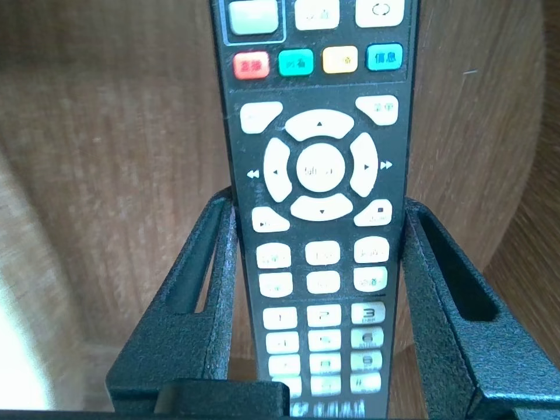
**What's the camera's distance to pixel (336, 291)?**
11.5 cm.

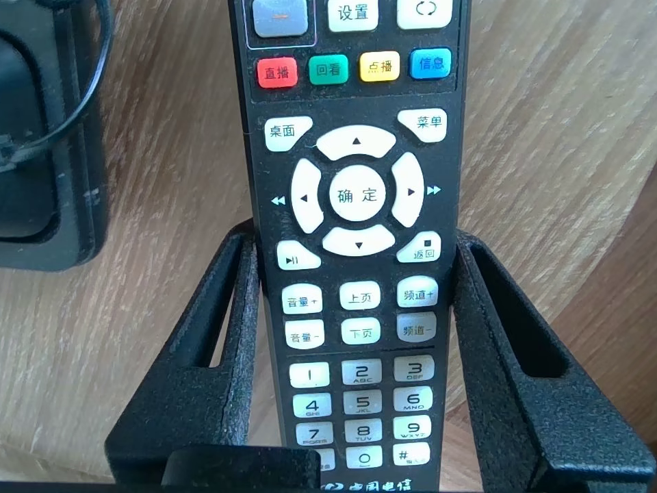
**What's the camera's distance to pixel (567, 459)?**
6.2 cm.

